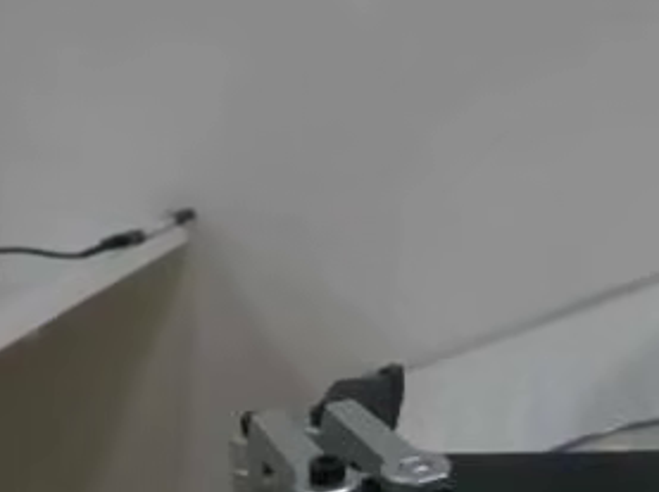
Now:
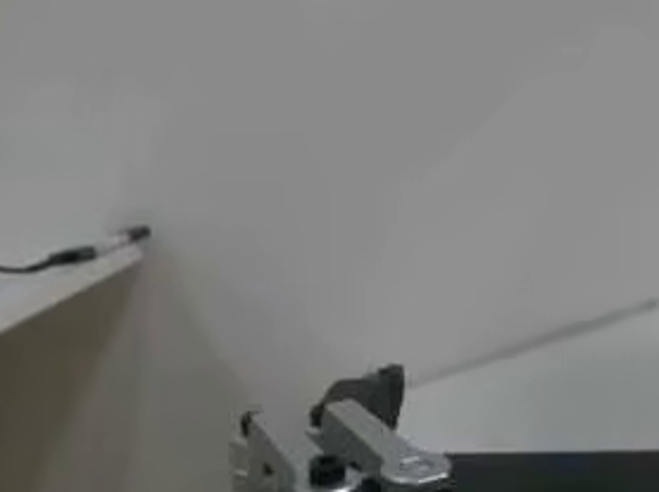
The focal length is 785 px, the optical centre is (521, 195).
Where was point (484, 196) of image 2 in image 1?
[517, 164]
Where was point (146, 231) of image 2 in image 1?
[191, 214]
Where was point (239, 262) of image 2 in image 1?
[280, 240]
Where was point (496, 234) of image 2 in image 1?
[530, 201]
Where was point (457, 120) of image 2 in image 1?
[488, 89]
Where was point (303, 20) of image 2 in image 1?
out of view
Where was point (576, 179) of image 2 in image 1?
[609, 143]
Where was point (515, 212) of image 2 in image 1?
[548, 179]
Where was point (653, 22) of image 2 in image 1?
out of view
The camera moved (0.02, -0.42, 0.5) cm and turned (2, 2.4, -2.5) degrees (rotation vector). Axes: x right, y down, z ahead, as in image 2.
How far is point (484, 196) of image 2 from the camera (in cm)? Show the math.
Same point in image 1: (517, 164)
Lens distortion: small
Without the rotation = (517, 164) rotated by (-2, -2.4, 2.5) degrees = (485, 191)
Parallax in y = 191 - 196 = -5 px, too small to triangulate
Depth by eye ≈ 70.0 cm
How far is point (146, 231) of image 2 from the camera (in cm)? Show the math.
Same point in image 1: (191, 214)
Lens distortion: small
Without the rotation = (191, 214) rotated by (-2, -2.4, 2.5) degrees = (150, 227)
Parallax in x = 150 - 146 = 4 px, too small to triangulate
Depth by eye ≈ 70.5 cm
